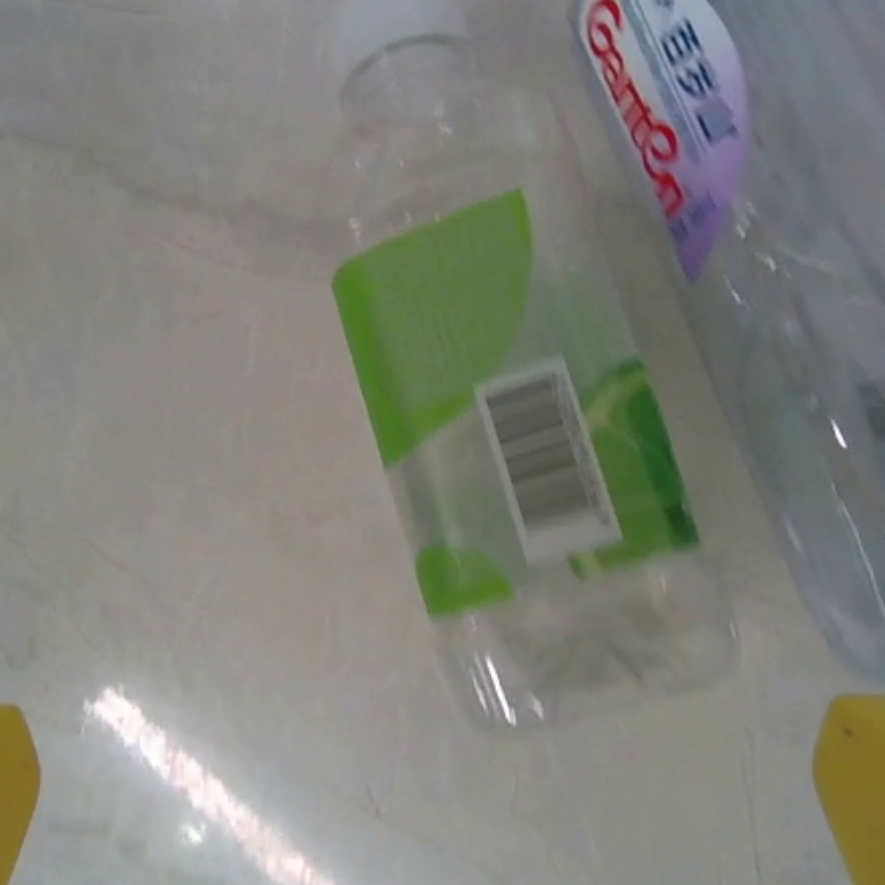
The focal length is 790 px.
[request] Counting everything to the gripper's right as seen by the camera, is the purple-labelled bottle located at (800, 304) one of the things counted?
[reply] Yes.
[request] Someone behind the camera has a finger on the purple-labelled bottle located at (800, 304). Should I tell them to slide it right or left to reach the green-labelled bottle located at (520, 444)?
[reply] Left.
